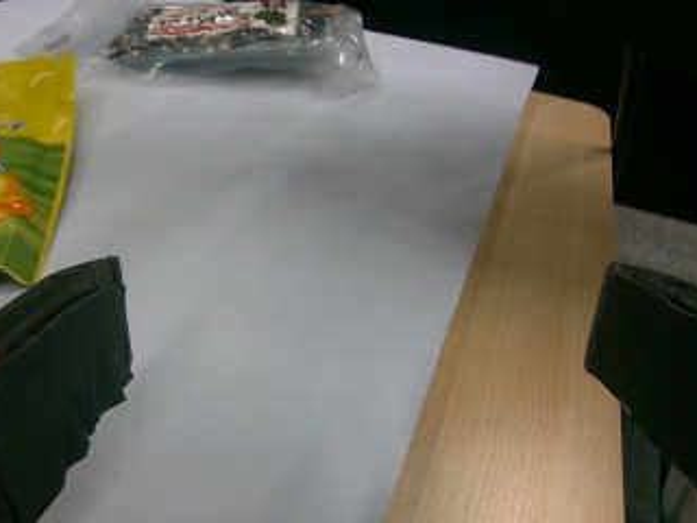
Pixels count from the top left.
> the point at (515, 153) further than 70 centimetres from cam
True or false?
False.
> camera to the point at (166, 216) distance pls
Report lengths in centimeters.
22.4
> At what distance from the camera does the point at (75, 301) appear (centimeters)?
6.8
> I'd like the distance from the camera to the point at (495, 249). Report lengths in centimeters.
27.3
